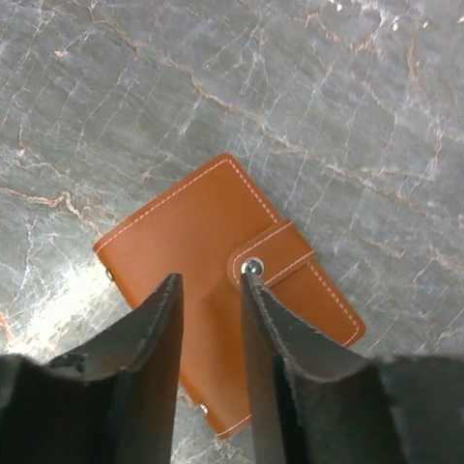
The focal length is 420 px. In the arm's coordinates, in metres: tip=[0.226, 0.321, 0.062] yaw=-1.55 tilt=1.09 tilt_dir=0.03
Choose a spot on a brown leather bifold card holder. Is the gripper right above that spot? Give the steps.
Brown leather bifold card holder: at (210, 232)
Where the gripper would land: (214, 288)
Gap right in the picture ≈ -0.002 m
Gap up in the picture ≈ 0.025 m
Picture right, in the arm's axes = (cos(yaw), sin(yaw)) = (cos(-1.55), sin(-1.55)) = (0.021, -1.000)
Picture up, in the arm's axes = (-sin(yaw), cos(yaw)) = (1.000, 0.021)
Move = gap right × picture right + gap up × picture up = -0.002 × (0.021, -1.000) + 0.025 × (1.000, 0.021) = (0.025, 0.003) m
Goal = tip + move = (0.226, 0.321) + (0.025, 0.003) = (0.251, 0.324) m
Distance to move = √(0.025² + 0.003²) = 0.025 m
Lined up (within 0.02 m)? 0.025 ≥ 0.02, so no
